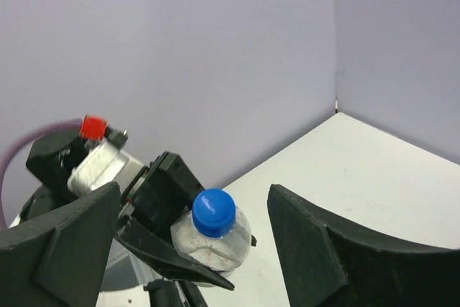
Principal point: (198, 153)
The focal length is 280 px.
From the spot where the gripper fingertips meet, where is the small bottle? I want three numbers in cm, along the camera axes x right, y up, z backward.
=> 1.1, -3.5, -3.6
